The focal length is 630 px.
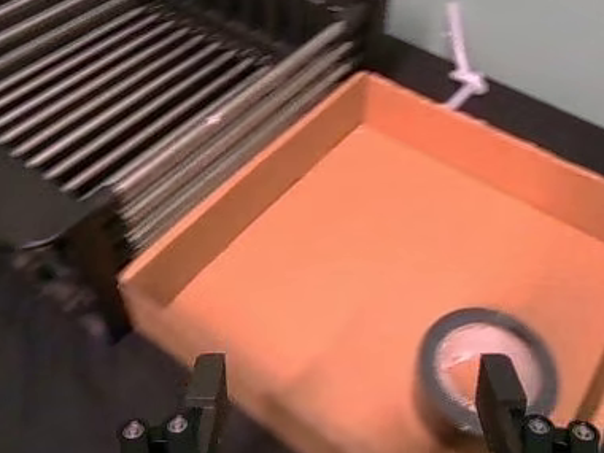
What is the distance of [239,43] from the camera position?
453mm

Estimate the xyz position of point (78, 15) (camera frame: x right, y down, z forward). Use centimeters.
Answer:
(-15.9, -15.1, 44.2)

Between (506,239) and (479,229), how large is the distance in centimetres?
1.6

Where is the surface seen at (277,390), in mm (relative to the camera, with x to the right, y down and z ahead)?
(-10, 65, 256)

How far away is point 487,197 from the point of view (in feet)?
1.208

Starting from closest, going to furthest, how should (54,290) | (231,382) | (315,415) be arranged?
(315,415) → (231,382) → (54,290)

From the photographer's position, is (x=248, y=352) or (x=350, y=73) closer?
(x=248, y=352)

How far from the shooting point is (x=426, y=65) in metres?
0.454

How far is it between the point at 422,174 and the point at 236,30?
178 mm

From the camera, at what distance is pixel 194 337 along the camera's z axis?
277 mm

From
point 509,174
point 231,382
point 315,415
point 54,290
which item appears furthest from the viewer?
point 509,174

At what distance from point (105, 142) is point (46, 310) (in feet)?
0.376

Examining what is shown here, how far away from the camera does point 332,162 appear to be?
0.387 m

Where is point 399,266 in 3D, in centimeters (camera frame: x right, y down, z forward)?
(5.3, 2.1, 33.5)

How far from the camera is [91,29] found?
45.8 centimetres

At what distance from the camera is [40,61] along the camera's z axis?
1.426ft

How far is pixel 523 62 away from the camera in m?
0.433

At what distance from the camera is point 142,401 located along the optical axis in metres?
0.289

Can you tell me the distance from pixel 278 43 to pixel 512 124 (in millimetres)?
171

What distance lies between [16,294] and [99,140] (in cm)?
10.7

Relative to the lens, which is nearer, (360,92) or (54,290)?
(54,290)

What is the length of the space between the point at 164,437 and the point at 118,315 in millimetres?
149
